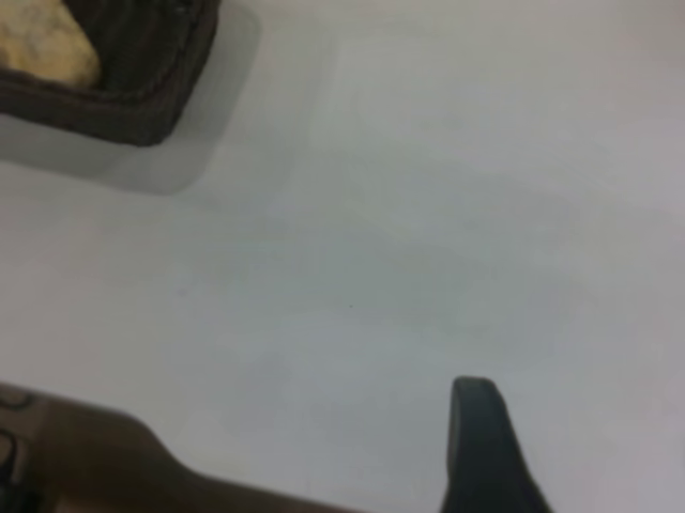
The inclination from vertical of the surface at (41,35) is 67 degrees.
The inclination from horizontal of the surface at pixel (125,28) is 7 degrees.
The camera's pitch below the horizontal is 64 degrees.
